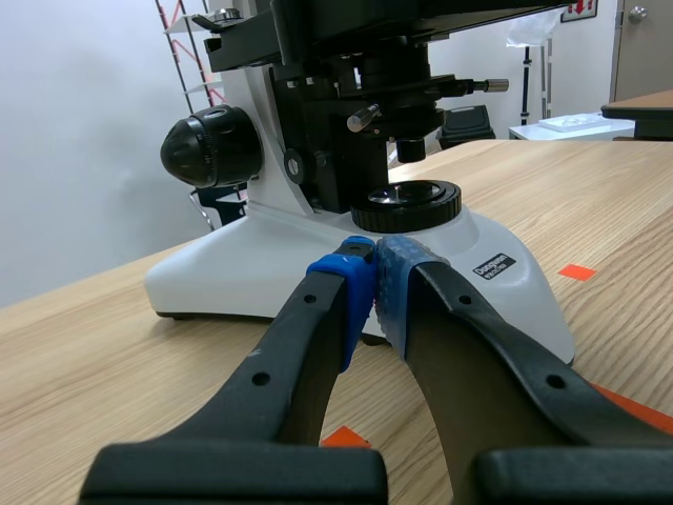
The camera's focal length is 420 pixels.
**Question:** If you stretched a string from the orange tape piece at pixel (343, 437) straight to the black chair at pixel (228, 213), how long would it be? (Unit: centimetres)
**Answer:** 111.2 centimetres.

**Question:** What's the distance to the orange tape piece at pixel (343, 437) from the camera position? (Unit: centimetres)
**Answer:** 19.6 centimetres.

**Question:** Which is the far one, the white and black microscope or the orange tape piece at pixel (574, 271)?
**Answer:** The orange tape piece.

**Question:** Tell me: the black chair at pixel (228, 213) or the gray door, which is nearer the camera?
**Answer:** The black chair.

